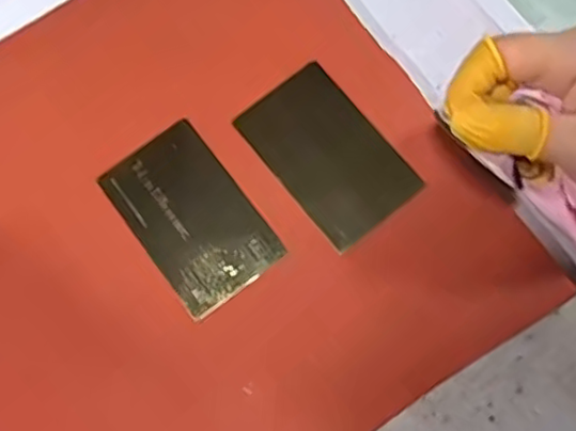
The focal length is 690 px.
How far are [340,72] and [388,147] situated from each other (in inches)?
1.82

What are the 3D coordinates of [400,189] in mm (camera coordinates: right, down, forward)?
(53, -12, 329)

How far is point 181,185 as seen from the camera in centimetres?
33.4

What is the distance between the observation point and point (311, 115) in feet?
1.122

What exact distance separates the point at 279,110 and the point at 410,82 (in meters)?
0.067

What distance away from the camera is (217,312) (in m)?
0.314

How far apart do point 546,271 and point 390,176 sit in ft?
0.274

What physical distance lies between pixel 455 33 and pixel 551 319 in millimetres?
150

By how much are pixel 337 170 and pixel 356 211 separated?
0.023 meters

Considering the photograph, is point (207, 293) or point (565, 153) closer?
point (565, 153)

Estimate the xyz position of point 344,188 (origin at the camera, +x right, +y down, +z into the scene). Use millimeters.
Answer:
(27, -13, 331)

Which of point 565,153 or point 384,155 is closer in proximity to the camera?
point 565,153

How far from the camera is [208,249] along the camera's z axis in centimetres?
32.4

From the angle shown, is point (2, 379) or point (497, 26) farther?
point (497, 26)

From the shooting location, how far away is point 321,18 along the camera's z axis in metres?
0.354

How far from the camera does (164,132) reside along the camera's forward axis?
1.108 ft

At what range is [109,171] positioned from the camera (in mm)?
332

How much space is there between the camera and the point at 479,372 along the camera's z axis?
1.037ft

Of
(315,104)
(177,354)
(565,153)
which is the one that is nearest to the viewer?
(565,153)

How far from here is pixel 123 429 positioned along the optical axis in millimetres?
304

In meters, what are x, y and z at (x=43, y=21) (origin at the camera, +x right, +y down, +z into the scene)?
(-0.129, -0.102, 0.365)

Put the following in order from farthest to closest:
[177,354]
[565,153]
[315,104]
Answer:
[315,104]
[177,354]
[565,153]

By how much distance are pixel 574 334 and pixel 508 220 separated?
0.060 m
